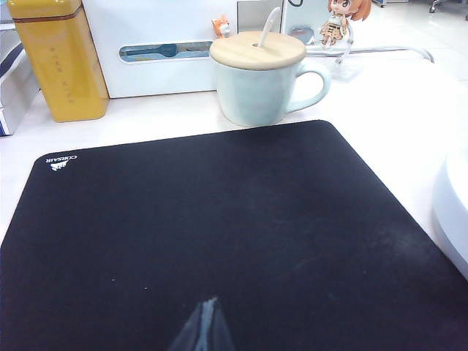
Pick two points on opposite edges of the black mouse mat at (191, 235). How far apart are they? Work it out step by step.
True size ≈ 32.7 cm
Endpoints: (5, 235), (427, 235)
Size in the image = 427 - 5 = 422 px
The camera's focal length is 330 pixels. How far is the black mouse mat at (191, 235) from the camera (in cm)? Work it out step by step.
Distance = focal length * true size / size in the image = 330 * 32.7 / 422 = 25.6 cm
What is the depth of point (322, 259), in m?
0.241
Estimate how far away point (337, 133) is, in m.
0.374
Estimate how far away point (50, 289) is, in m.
0.223
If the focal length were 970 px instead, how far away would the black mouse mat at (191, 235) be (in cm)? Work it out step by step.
Distance = focal length * true size / size in the image = 970 * 32.7 / 422 = 75.2 cm
